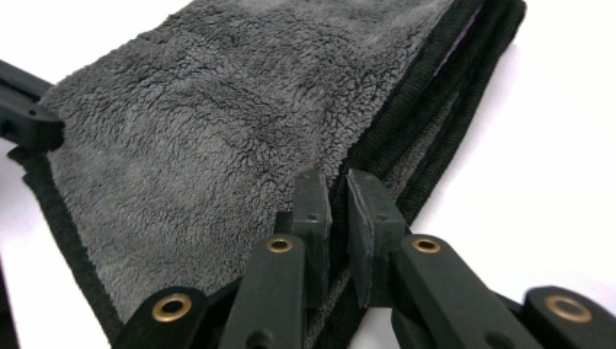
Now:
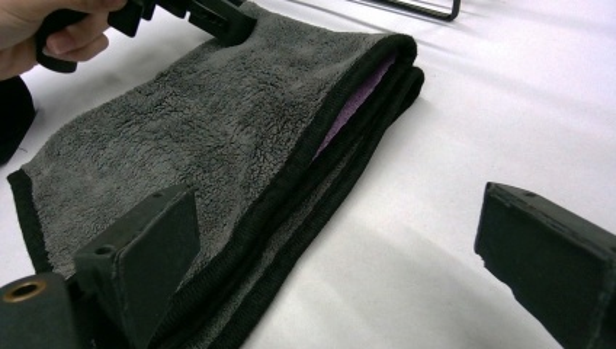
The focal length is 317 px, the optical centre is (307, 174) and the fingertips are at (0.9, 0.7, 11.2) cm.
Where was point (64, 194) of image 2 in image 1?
[91, 176]
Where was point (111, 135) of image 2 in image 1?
[126, 102]
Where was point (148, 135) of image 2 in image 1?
[180, 100]
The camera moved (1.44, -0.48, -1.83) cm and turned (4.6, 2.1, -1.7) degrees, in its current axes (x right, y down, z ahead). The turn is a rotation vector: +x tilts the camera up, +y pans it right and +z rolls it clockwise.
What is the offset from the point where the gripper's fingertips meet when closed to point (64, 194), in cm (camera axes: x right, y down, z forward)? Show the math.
In image 1: (91, 176)
Lens distortion: small
Without the rotation = (91, 176) rotated by (-4.6, -2.1, 1.7) degrees = (73, 195)
Shift in x = 73 - 64 = 9 px, too small to triangulate
Depth ≈ 17.1 cm
Right of the camera ≈ -13.3 cm
Down from the camera ≈ 1.1 cm
Offset = (right, down, depth) - fingertips = (-13.3, 1.1, 17.1) - (0.9, 0.7, 11.2) = (-14.2, 0.4, 5.9) cm
Would the fingertips close on that exact spot? no
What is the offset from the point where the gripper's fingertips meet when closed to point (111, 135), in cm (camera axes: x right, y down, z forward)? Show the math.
In image 1: (126, 102)
Lens distortion: small, but the parallax is too slight for a reliable depth
Depth ≈ 18.1 cm
Right of the camera = (x - centre x) · depth / focal length = (111 - 307) · 18.1 / 317 = -11.2 cm
Down from the camera = (y - centre y) · depth / focal length = (135 - 174) · 18.1 / 317 = -2.2 cm
Offset = (right, down, depth) - fingertips = (-11.2, -2.2, 18.1) - (0.9, 0.7, 11.2) = (-12.1, -2.9, 6.9) cm
Would the fingertips close on that exact spot? no
